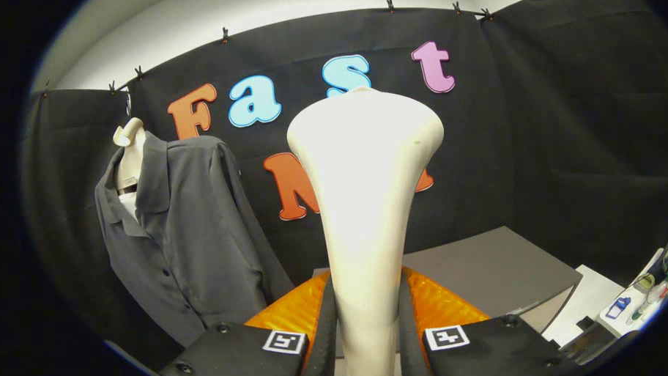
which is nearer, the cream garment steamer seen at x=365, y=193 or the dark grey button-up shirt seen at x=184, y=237 The cream garment steamer is the nearer one.
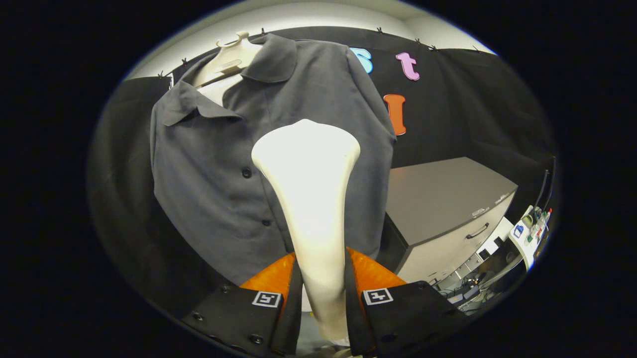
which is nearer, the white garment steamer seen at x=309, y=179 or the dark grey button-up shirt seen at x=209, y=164 The white garment steamer is the nearer one.
